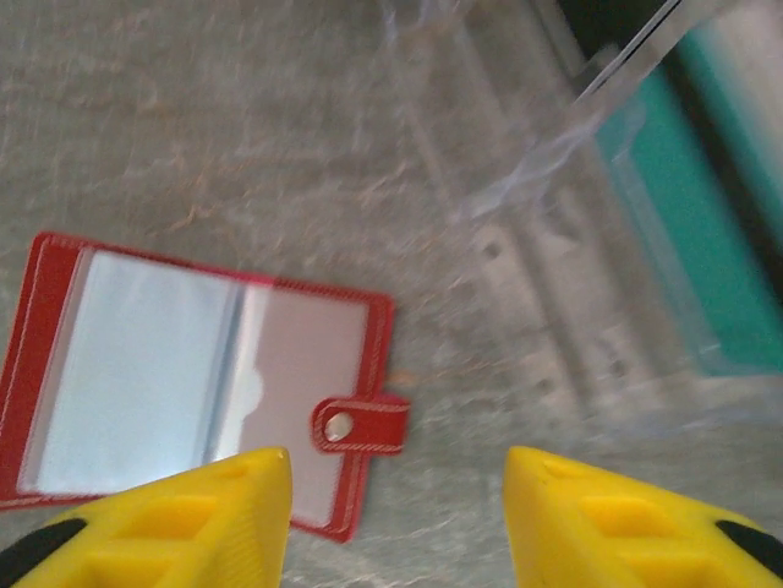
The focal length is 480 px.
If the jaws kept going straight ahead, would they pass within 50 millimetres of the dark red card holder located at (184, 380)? No
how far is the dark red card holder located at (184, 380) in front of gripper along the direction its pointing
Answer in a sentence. Along the gripper's pointing direction, the dark red card holder located at (184, 380) lies ahead of the fingertips by 102 millimetres.
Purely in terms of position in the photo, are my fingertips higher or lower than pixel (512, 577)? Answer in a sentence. The fingertips are higher in the photo.
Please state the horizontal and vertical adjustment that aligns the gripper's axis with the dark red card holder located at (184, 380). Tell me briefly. Move the gripper 94 millimetres left and 55 millimetres down.
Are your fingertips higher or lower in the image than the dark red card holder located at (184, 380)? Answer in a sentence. In the image, the fingertips appear lower than the dark red card holder located at (184, 380).
